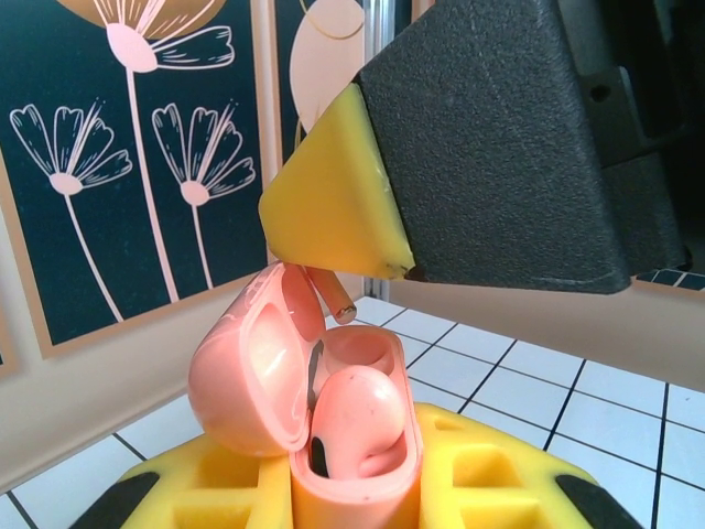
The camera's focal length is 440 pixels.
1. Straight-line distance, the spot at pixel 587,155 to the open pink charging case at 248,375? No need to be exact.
around 0.06 m
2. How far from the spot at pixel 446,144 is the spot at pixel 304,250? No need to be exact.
around 0.04 m
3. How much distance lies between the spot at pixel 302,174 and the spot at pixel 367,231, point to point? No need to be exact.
around 0.02 m
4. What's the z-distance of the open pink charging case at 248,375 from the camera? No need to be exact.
around 0.06 m
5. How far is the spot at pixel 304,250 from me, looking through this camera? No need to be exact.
around 0.09 m
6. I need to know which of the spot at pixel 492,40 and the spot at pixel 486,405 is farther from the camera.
the spot at pixel 486,405
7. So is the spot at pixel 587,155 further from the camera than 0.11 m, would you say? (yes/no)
no
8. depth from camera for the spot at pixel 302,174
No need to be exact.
around 0.08 m
